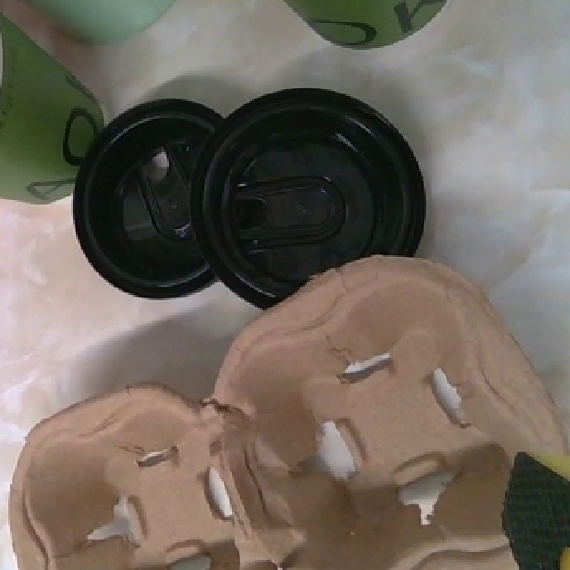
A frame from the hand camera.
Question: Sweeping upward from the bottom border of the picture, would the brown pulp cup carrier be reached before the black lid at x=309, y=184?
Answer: yes

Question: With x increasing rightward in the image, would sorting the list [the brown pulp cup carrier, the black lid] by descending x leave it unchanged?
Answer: no

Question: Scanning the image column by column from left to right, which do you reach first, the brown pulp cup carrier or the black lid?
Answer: the brown pulp cup carrier

